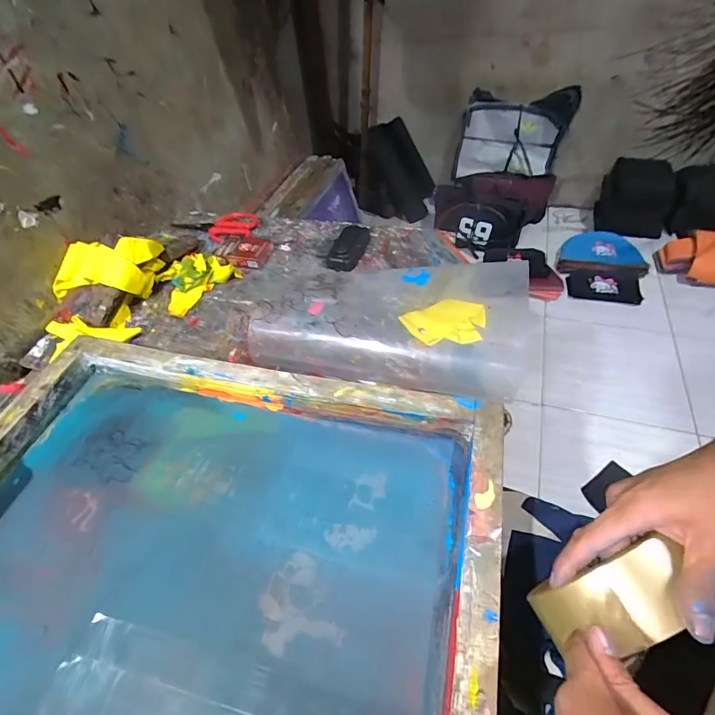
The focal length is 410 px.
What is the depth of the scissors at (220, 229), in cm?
78.4
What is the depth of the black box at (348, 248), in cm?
70.6
